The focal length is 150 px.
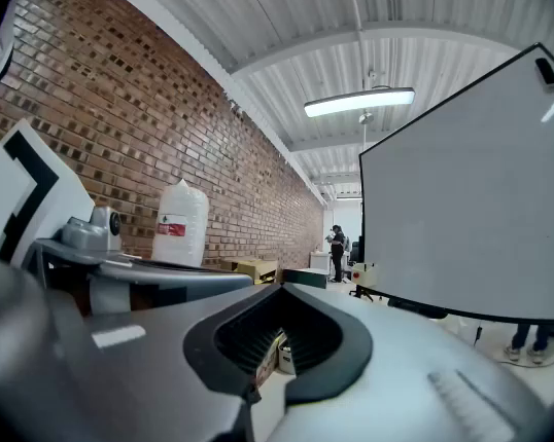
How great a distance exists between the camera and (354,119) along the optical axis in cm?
200.9

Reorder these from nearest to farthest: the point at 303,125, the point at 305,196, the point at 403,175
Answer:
the point at 403,175 < the point at 303,125 < the point at 305,196

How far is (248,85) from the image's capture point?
162.1cm

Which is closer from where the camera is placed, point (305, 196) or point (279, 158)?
point (279, 158)

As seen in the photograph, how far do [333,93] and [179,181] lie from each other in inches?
82.95

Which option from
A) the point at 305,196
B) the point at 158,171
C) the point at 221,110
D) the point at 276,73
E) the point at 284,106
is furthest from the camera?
the point at 305,196

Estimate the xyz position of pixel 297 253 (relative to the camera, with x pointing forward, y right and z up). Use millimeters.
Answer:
(3145, 408, -670)

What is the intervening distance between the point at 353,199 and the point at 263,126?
12.533ft

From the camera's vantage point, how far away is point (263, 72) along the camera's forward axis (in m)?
1.417

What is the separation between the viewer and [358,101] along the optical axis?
4.005 ft

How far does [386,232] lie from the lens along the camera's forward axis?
74.2 cm

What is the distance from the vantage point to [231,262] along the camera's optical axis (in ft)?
3.576

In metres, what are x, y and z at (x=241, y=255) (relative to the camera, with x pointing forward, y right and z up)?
(1.634, -0.380, -0.370)

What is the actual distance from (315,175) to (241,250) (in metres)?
3.386

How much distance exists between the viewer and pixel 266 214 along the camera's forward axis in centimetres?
207.8

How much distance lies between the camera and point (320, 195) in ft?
15.312

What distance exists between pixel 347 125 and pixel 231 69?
6.441 ft

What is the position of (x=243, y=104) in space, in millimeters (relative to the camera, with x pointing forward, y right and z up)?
(1508, -407, 1353)

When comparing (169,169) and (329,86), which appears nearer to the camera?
(169,169)

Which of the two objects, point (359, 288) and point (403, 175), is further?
point (359, 288)

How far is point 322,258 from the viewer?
3941 millimetres

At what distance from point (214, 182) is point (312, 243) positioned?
3492 millimetres

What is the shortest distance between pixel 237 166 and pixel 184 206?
94.1 cm
